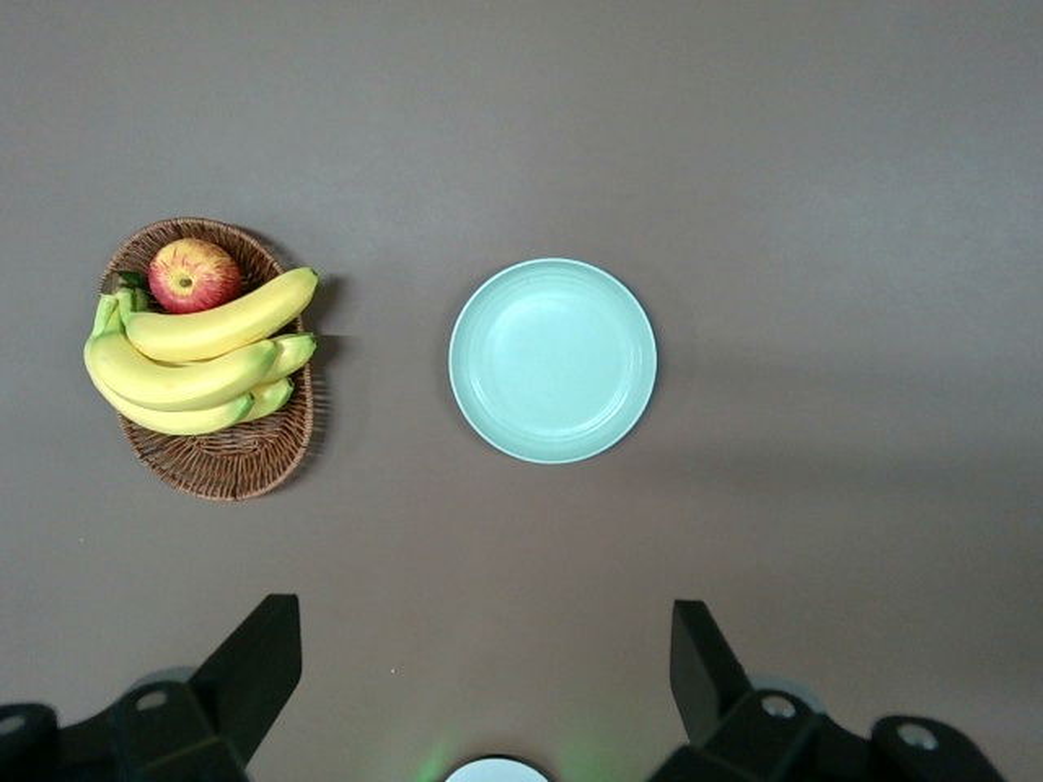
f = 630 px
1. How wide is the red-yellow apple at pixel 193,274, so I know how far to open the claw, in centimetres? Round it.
8 centimetres
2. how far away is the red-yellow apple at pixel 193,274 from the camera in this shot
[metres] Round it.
0.56 metres
